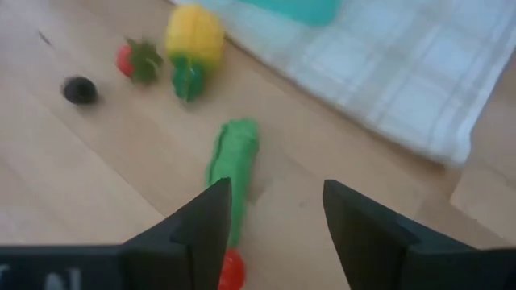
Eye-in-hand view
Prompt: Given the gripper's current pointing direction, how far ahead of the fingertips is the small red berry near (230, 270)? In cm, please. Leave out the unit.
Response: 2.4

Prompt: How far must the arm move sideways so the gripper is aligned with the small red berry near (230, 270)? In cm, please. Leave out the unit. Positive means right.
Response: -2.7

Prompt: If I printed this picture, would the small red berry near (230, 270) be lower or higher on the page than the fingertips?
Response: lower

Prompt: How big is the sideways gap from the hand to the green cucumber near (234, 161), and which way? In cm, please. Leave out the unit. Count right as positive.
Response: -2.6

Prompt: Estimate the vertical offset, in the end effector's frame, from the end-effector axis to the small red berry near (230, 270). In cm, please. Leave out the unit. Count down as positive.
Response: +7.2

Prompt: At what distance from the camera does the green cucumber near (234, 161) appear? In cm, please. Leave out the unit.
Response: 17.6

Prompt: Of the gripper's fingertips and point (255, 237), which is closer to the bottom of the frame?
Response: point (255, 237)

